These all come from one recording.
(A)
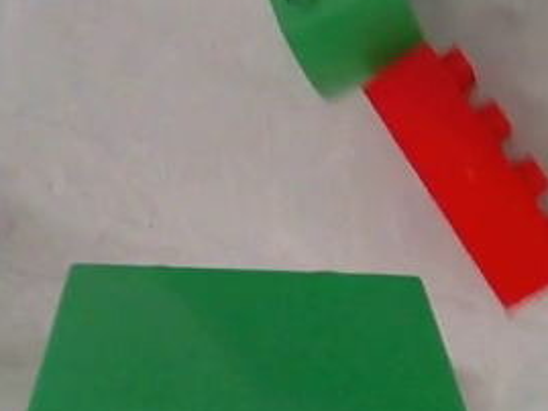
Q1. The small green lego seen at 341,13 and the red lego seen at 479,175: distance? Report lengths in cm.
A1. around 5.2 cm

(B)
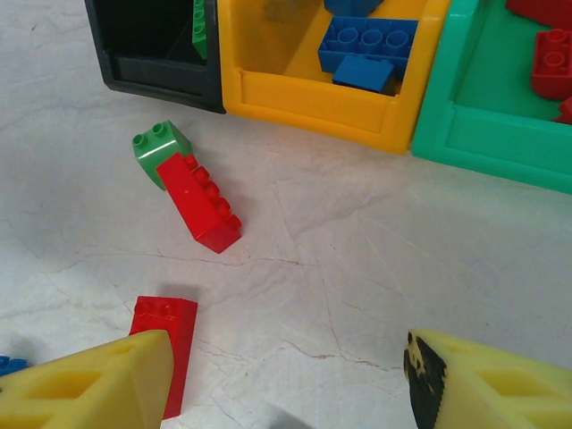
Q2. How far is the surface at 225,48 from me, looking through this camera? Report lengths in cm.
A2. around 20.9 cm

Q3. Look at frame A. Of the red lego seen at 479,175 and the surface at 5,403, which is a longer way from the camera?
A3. the surface at 5,403

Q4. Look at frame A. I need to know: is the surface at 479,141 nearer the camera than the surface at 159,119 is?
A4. yes

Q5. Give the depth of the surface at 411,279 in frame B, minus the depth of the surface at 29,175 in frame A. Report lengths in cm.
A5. -6.7 cm

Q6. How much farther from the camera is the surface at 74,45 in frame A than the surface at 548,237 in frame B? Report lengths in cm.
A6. 7.3 cm

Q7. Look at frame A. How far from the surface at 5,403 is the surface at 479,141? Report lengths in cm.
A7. around 17.4 cm

